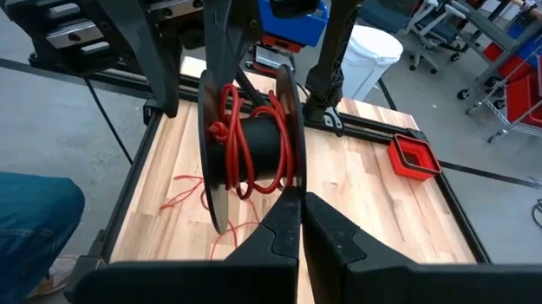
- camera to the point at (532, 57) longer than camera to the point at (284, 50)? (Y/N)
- Y
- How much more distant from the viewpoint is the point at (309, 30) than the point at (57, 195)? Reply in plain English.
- 1.35 m, approximately.
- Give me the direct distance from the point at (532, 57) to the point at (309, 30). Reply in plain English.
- They're about 2.29 m apart.
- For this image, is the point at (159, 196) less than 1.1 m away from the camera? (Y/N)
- Y
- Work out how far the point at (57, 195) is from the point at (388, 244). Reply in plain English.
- It's about 0.69 m.
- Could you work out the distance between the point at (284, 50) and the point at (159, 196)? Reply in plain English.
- Straight line: 1.92 m.
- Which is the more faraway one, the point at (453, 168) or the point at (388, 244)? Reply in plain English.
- the point at (453, 168)
